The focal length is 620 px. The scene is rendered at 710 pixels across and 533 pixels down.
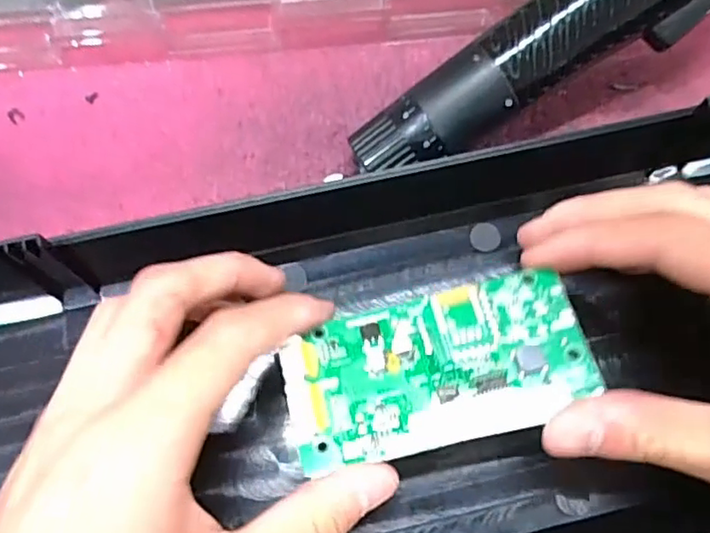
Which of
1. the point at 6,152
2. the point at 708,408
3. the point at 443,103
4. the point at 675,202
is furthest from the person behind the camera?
the point at 6,152

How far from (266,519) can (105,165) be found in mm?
171

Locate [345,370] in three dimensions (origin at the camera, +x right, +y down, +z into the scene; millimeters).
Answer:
(-3, 34, 199)

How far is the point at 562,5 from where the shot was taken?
0.226 m

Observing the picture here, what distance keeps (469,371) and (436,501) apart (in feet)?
0.169

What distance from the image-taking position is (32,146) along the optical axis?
0.270 metres

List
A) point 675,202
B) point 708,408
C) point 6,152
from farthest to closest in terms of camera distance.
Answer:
point 6,152 > point 675,202 > point 708,408

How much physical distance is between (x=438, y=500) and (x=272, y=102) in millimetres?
181

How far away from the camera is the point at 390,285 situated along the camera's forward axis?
243 mm

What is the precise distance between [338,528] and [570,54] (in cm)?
18.3

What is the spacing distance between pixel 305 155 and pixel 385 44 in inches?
2.74

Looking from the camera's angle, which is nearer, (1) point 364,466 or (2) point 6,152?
(1) point 364,466

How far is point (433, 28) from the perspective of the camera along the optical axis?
0.960 feet

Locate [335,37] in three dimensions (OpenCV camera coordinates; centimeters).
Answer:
(-0.9, -10.7, 29.0)

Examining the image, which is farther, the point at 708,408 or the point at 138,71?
the point at 138,71

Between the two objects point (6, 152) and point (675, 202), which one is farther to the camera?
point (6, 152)

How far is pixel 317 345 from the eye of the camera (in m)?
0.204

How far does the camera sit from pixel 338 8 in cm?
28.7

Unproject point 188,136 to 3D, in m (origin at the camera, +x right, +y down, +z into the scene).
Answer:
(-0.073, -0.057, 0.271)

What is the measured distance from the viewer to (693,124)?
247 millimetres

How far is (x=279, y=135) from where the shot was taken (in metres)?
0.274

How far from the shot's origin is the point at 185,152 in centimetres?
26.8

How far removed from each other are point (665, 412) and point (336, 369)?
9.7 cm
